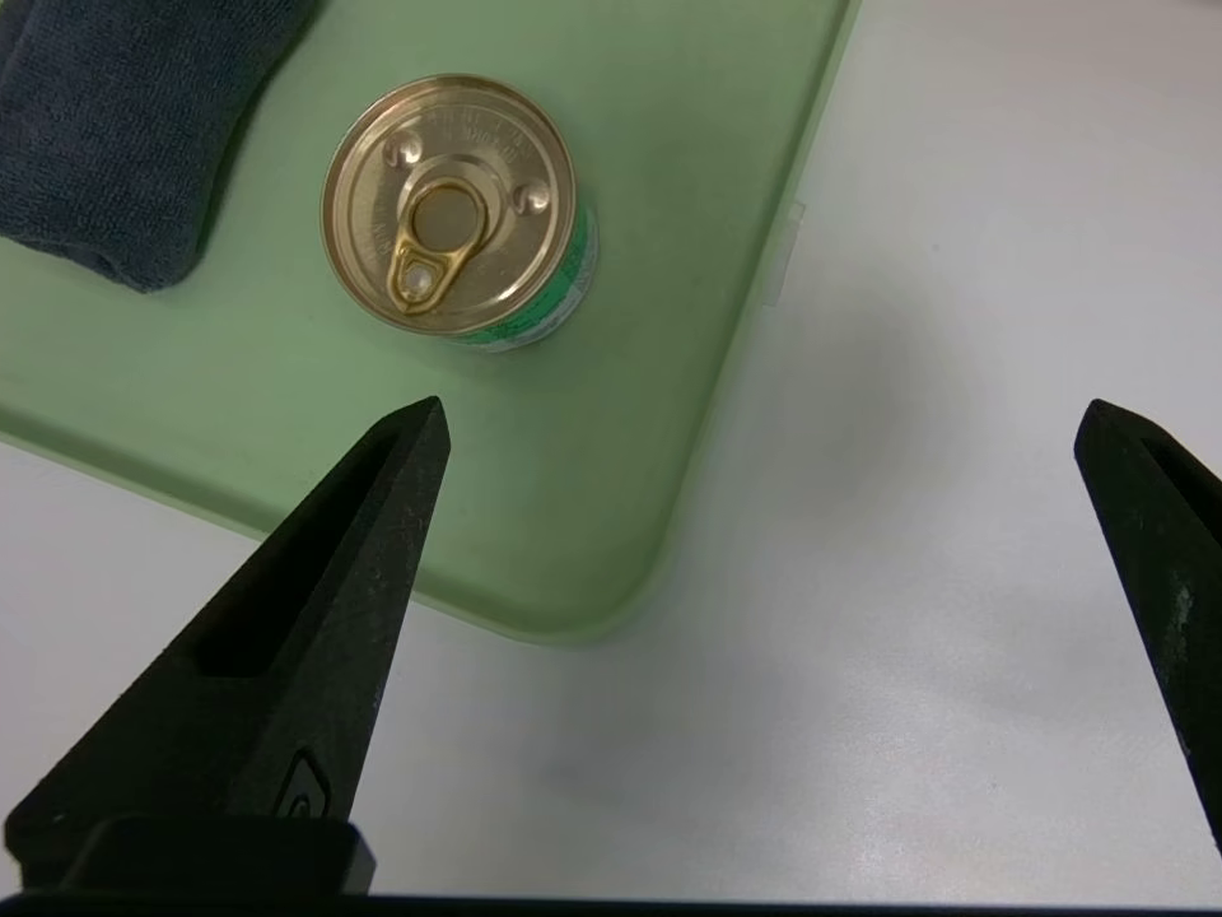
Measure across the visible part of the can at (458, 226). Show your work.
Real size: about 6.4 cm
Edges: (431, 334), (496, 82)
Size in pixels = sqrt((496 - 431)^2 + (334 - 82)^2) = 260 px
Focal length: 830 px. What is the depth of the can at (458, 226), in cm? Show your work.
Distance from the camera = focal length * real size / size in pixels = 830 * 6.4 / 260 = 20.4 cm
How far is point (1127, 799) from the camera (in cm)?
21.4
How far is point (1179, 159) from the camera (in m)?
0.22
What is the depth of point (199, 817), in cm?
6.0
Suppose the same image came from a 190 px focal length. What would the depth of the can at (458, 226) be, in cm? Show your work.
Distance from the camera = focal length * real size / size in pixels = 190 * 6.4 / 260 = 4.7 cm
